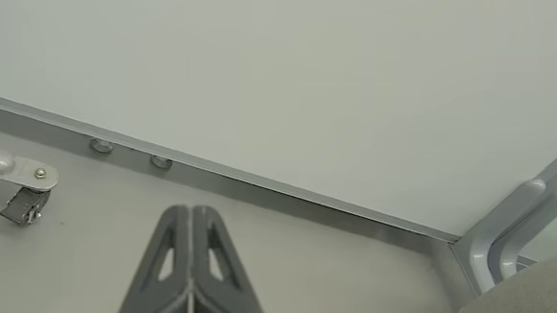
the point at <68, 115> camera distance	62 cm
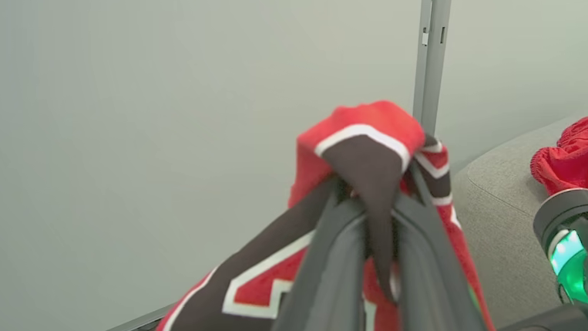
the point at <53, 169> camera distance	52 cm
